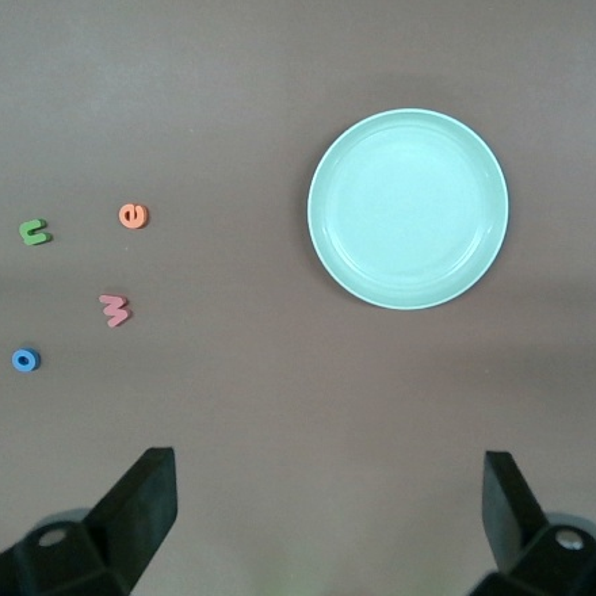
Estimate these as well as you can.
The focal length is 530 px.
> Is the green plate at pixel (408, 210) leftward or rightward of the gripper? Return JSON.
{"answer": "right"}
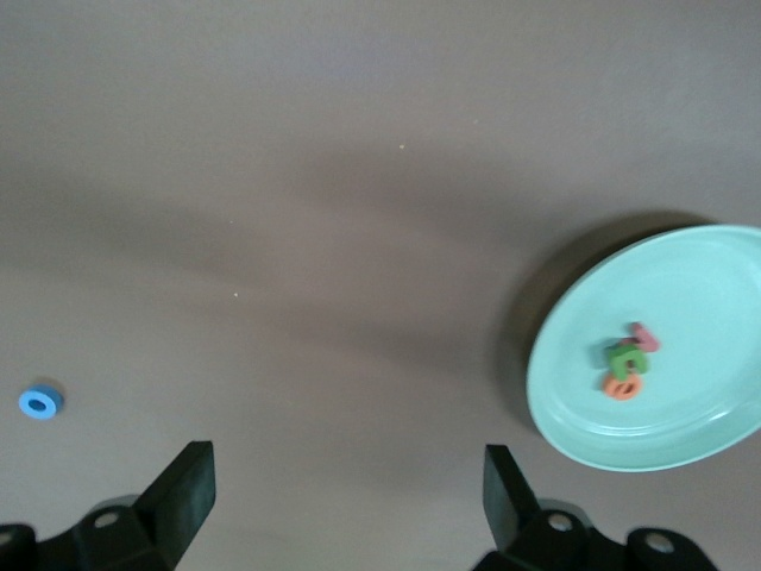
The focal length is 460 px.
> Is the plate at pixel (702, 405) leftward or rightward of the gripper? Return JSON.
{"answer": "right"}
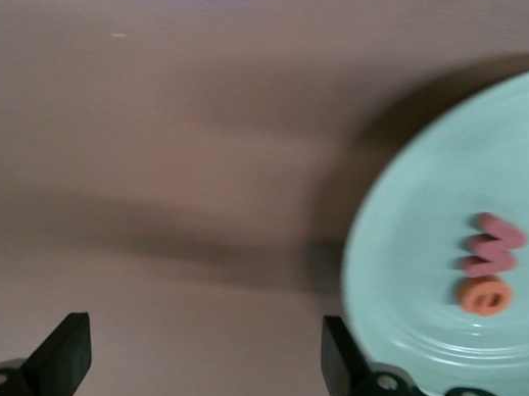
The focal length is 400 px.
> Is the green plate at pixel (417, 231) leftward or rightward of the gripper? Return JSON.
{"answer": "right"}
